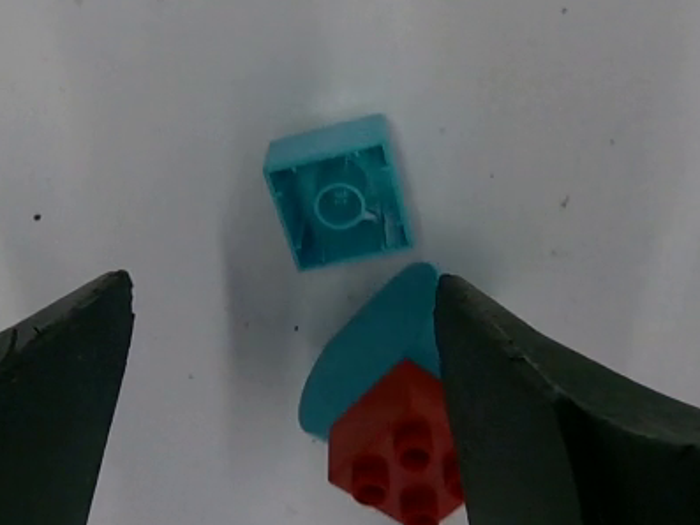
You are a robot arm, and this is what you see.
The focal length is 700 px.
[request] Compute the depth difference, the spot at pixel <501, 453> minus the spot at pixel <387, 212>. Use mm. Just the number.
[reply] -78
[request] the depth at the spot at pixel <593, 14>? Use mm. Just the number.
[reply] 172
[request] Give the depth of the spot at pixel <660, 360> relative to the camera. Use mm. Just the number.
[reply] 230
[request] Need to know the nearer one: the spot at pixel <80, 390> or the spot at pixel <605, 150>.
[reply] spot at pixel <80, 390>
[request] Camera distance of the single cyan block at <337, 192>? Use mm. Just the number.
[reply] 177
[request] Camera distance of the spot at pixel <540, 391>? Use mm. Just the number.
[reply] 87
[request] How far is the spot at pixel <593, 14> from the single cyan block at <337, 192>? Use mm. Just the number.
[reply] 78
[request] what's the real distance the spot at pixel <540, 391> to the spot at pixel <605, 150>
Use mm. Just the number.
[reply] 123
